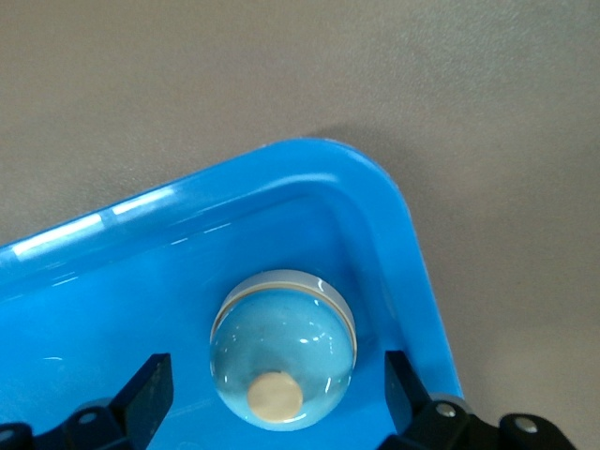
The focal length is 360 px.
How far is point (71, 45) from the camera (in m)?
0.145
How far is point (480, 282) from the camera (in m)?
0.159
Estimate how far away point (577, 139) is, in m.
0.142
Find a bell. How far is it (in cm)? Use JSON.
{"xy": [282, 345], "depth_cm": 13.2}
